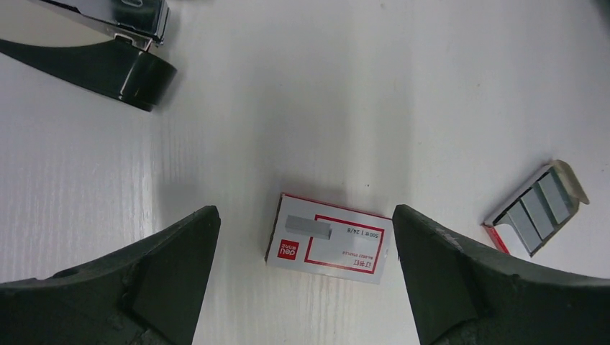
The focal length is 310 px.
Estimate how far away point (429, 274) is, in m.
0.104
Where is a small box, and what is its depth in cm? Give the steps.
Pixel: (331, 238)
Edge pixels: (322, 273), (338, 206)
Span in pixels = sqrt((338 - 322)^2 + (273 - 206)^2) = 69 px
Actual span ≈ 3.8 cm
Distance = focal length * actual span / span in pixels = 310 * 3.8 / 69 = 17.1 cm
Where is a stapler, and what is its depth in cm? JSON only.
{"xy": [113, 67], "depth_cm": 13.0}
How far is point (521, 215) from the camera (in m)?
0.209
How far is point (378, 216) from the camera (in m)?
0.186
